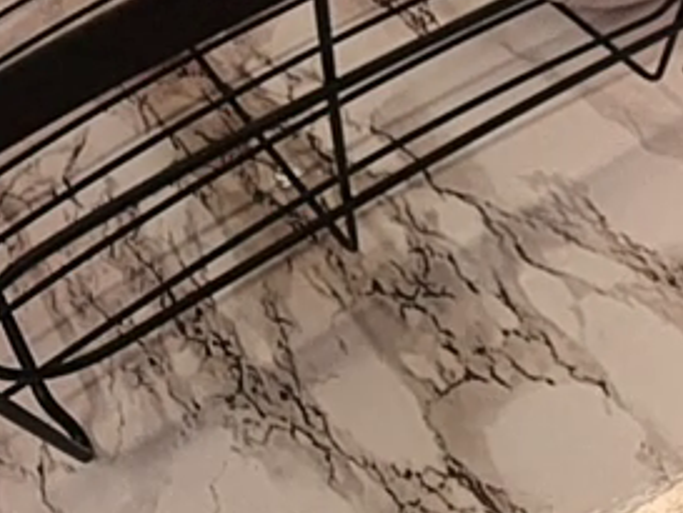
How far does pixel <581, 351> lie from the point of view of this shot? Tell me briefly.

25.2 cm or so.

Is pixel <491, 228> at less than 58 cm from the camera?

yes

What's the z-distance of pixel <486, 501> from the camera? Tell me briefly.

Maybe 23.4 cm.

